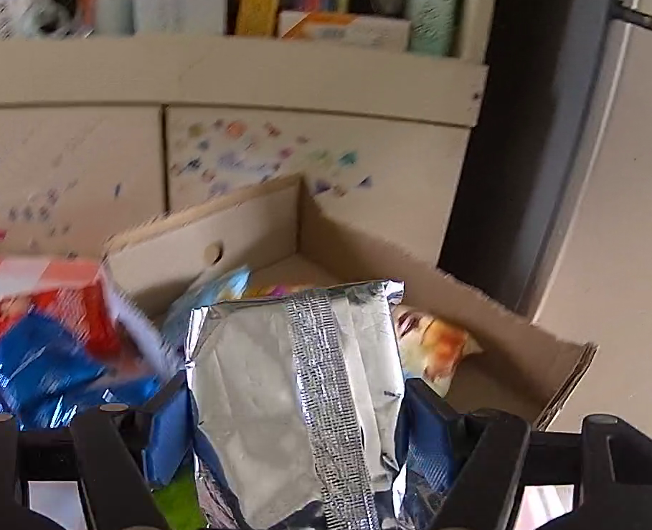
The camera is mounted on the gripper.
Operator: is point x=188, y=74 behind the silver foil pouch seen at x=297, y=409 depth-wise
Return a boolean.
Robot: True
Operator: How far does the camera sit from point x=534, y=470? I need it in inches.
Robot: 3.3 inches
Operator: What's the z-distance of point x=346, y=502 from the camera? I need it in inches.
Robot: 4.4 inches
